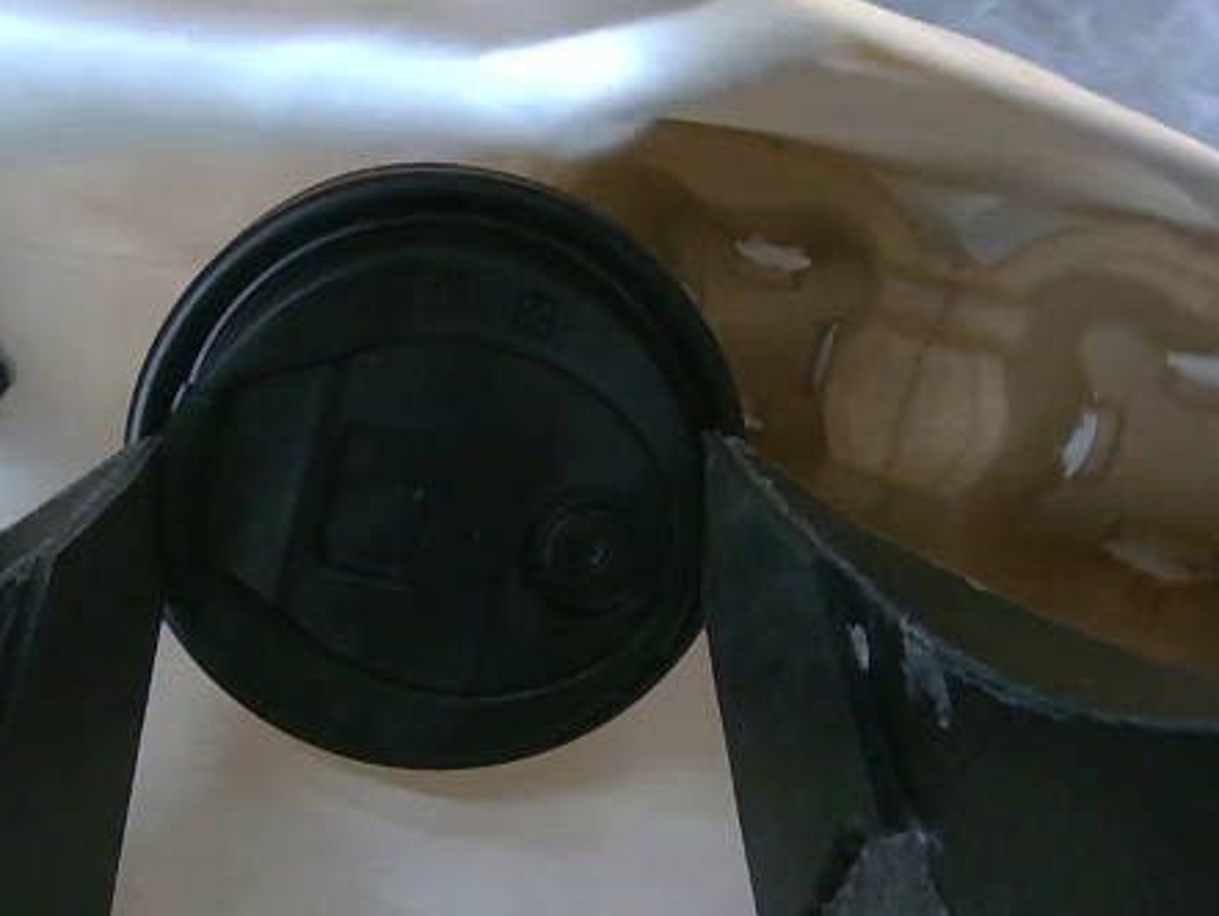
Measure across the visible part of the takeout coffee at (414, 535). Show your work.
Actual size ≈ 7.9 cm
Edges: (379, 762), (472, 173)
Size in the image = √((472 − 379)² + (762 − 173)²) = 596 px
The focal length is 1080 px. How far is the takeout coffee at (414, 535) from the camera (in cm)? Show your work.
Distance from the camera = focal length × actual size / size in the image = 1080 × 7.9 / 596 = 14.3 cm
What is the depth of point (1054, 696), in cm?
6.8
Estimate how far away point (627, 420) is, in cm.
14.1
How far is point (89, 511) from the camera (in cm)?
11.4
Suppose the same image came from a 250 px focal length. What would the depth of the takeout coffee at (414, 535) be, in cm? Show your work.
Distance from the camera = focal length × actual size / size in the image = 250 × 7.9 / 596 = 3.3 cm
